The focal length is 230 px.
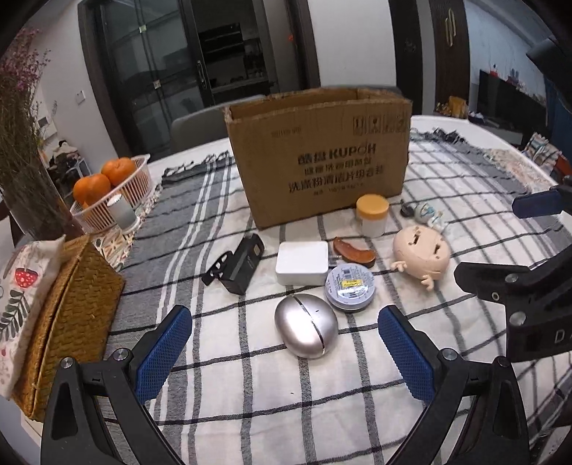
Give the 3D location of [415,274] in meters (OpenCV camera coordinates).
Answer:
(0.129, 0.041, 0.197)

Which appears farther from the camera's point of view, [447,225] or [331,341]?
[447,225]

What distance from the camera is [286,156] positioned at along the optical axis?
24.4cm

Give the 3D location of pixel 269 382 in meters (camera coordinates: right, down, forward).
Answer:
(-0.014, 0.128, 0.162)

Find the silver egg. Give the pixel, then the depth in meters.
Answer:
(306, 326), 0.171 meters

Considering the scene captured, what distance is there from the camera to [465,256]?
21.9cm

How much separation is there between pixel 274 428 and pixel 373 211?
0.240 metres

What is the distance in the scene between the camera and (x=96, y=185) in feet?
1.123

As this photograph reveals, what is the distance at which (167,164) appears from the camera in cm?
61.0

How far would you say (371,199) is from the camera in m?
0.261

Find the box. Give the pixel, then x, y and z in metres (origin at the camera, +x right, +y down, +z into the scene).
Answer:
[319,158], at (0.039, -0.087, 0.254)

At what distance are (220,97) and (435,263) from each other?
3492mm

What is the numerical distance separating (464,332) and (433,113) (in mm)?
3034

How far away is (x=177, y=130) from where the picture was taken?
0.656 meters

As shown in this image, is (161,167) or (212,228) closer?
(212,228)

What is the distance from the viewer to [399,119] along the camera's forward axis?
23.5 centimetres

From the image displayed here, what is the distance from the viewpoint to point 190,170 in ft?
1.708

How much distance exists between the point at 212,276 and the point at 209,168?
34.0cm

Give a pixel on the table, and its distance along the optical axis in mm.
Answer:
(251, 379), 166 mm

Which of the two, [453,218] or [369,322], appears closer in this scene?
[369,322]
